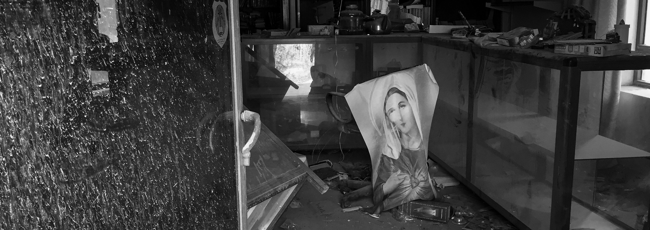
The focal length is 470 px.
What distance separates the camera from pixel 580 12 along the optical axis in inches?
85.0

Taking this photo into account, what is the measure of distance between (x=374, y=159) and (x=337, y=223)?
1.30 ft

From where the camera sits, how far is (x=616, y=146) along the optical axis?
198 cm

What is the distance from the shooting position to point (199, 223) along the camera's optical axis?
913 mm

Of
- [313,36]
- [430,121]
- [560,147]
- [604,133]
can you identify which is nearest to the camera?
[560,147]

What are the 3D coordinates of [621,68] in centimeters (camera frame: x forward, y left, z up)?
(173, -110, 17)

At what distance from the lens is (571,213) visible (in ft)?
6.30

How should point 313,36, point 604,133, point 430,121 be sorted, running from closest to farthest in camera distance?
1. point 604,133
2. point 430,121
3. point 313,36

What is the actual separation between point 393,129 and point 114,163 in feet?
6.36

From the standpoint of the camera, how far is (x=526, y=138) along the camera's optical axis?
2.08m

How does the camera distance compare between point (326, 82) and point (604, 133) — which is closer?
point (604, 133)

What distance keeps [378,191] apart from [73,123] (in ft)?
6.96

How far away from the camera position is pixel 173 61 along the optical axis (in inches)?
31.0

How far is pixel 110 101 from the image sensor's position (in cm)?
63

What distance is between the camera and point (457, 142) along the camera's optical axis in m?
2.84

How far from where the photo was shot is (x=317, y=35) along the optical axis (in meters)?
3.60

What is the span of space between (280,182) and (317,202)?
844 mm

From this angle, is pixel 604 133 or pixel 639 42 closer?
pixel 604 133

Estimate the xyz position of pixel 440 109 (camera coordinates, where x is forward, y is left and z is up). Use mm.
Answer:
(3070, -759, 37)

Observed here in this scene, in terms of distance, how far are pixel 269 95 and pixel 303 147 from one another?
0.49 meters

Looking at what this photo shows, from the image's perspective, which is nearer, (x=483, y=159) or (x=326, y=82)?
(x=483, y=159)

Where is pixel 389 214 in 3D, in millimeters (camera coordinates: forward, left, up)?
(2568, -358, -545)

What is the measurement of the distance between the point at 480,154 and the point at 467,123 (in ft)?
0.70
